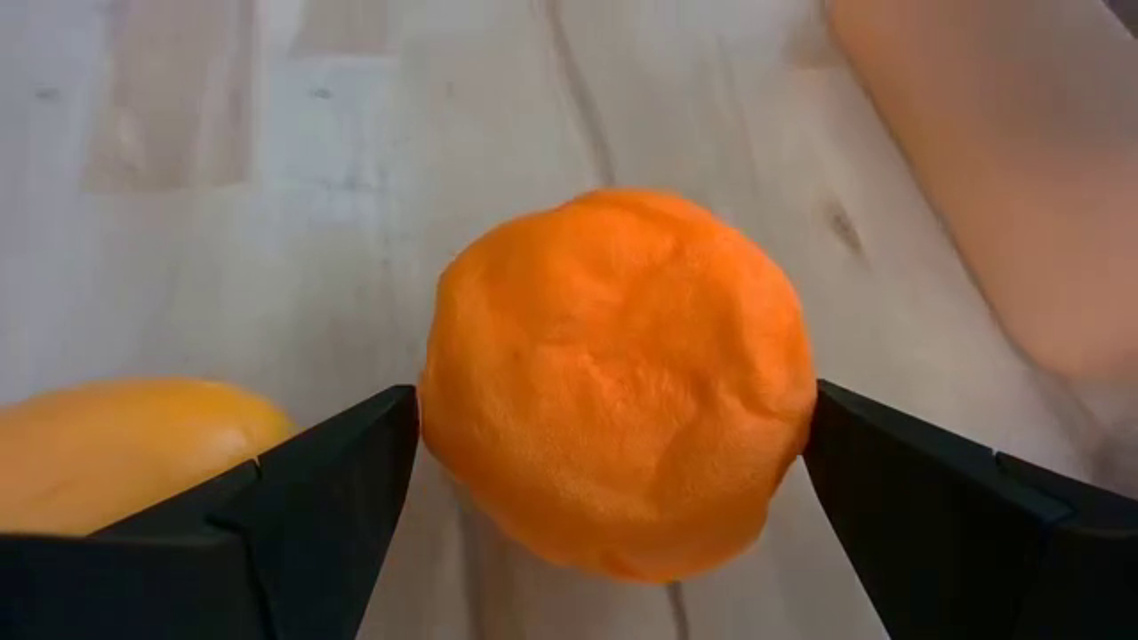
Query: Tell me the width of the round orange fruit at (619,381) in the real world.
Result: 6.1 centimetres
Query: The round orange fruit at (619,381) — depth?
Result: 8.8 centimetres
